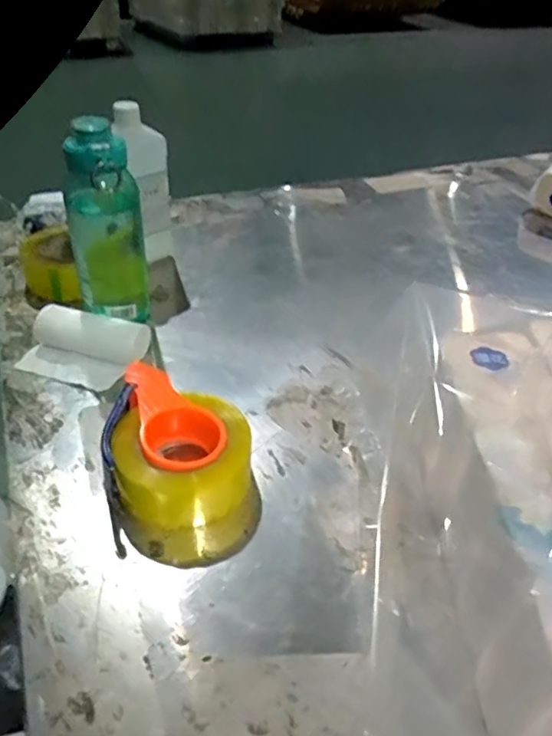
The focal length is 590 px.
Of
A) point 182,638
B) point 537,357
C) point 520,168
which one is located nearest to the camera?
point 182,638

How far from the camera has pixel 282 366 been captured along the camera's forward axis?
2.378 ft

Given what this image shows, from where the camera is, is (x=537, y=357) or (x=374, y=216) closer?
(x=537, y=357)

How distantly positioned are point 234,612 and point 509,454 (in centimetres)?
24.6

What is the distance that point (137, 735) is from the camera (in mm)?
401

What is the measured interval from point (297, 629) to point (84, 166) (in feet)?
1.66

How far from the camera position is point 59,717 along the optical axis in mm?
404

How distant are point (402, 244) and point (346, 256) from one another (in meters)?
0.12

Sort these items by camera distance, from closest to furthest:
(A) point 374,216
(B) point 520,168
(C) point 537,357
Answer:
(C) point 537,357
(A) point 374,216
(B) point 520,168

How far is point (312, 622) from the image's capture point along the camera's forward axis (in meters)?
0.47

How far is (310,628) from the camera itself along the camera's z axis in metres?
0.46

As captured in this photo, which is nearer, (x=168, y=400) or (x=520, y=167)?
(x=168, y=400)

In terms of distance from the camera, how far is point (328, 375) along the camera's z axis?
2.333 feet

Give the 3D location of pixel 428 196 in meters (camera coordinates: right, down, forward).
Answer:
(0.311, -0.348, 1.201)

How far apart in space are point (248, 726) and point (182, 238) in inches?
28.52

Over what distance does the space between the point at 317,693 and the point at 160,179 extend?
0.68 m

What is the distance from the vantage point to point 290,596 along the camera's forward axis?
0.48 metres

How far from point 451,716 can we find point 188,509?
261 millimetres

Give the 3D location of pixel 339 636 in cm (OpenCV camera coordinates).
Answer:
(4.9, 20.9, 46.0)

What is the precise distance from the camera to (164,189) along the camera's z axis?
0.85 metres

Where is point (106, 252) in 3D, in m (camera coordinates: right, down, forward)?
(-0.205, -0.139, 0.712)

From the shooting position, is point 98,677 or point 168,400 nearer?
point 98,677

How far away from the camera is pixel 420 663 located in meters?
0.43
